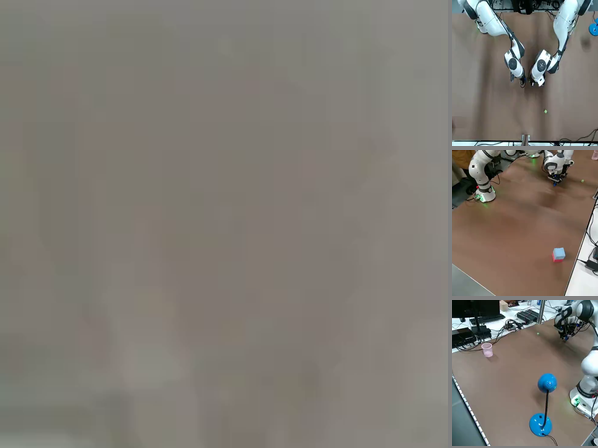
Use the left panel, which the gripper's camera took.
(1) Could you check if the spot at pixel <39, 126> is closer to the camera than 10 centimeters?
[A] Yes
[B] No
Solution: [B]
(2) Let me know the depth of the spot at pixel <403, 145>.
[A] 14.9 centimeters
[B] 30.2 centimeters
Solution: [A]
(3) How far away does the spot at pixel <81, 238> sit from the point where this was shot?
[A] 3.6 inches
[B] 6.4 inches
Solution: [B]
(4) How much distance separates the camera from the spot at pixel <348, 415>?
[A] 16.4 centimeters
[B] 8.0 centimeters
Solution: [A]
